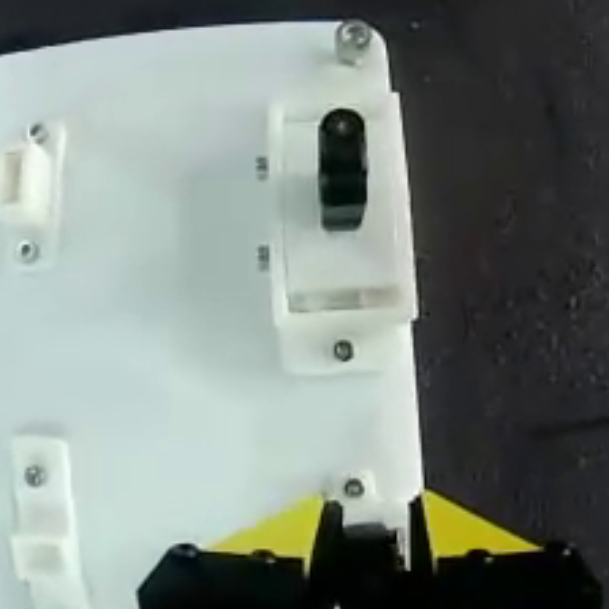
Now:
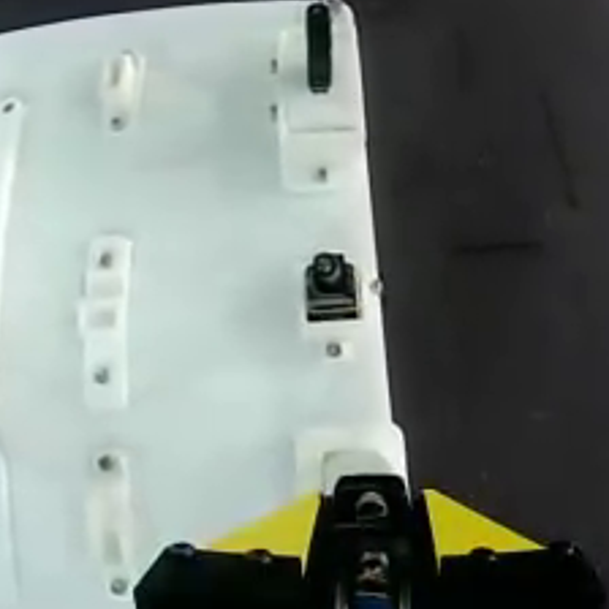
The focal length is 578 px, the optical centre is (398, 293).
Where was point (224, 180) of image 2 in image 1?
[186, 350]
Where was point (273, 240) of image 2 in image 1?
[267, 447]
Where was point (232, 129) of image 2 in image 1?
[193, 259]
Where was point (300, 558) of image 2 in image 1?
on the gripper
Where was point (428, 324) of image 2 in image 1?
hidden
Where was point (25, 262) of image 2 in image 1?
out of view
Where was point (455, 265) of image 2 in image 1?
[526, 453]
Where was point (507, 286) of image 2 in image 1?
[591, 475]
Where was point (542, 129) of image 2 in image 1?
out of view
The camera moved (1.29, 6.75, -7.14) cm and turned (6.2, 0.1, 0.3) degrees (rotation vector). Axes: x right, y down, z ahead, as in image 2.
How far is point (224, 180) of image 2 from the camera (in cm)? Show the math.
In image 1: (186, 350)
Lens distortion: too large to triangulate
Depth by eye ≈ 19.7 cm
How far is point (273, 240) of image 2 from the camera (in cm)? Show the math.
In image 1: (267, 447)
Lens distortion: too large to triangulate
Depth by eye ≈ 19.4 cm
